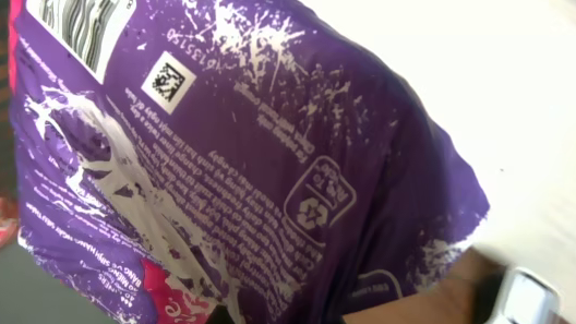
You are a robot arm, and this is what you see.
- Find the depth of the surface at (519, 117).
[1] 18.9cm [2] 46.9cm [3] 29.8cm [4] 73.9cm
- 2
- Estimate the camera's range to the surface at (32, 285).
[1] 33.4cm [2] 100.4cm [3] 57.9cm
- 1
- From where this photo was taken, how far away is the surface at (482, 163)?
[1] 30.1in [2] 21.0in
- 2
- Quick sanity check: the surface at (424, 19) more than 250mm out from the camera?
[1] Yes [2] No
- 1
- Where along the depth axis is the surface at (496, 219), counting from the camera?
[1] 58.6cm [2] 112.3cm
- 1
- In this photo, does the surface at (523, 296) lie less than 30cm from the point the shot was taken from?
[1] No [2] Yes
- 1
